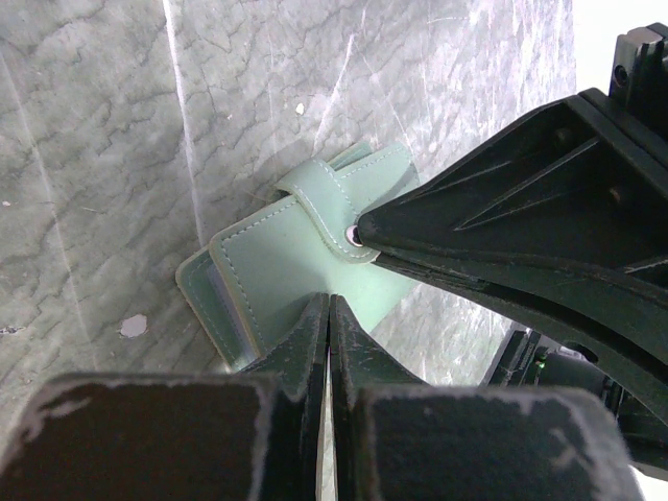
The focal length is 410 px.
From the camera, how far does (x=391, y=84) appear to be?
0.20 metres

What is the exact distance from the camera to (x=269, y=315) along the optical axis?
13.7 cm

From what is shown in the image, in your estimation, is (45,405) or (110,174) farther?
(110,174)

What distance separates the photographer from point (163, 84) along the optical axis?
12.0 centimetres

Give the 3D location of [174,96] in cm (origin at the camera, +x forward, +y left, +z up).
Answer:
(12.3, 4.8, 4.7)

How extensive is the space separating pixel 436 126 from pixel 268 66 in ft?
0.40

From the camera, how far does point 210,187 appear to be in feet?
0.44

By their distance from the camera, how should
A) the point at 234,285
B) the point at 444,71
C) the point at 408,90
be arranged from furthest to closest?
the point at 444,71 → the point at 408,90 → the point at 234,285

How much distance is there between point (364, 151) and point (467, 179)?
0.193ft

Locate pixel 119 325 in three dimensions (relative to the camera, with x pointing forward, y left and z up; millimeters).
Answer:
(118, 62, -21)

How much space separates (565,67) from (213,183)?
1.345ft

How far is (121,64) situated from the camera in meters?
0.11

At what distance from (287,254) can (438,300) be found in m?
0.14

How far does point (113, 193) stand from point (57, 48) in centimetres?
3.7

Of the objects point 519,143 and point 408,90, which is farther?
point 408,90

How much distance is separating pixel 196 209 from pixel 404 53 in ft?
0.45

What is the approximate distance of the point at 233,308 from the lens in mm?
135

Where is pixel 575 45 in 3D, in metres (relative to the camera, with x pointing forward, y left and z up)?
(0.416, -0.250, 0.214)

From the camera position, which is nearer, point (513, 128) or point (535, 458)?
point (535, 458)

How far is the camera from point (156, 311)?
125 millimetres

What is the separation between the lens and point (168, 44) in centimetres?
12.0

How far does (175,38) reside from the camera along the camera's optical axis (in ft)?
0.40

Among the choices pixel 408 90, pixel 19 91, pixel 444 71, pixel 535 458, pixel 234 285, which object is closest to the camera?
pixel 535 458
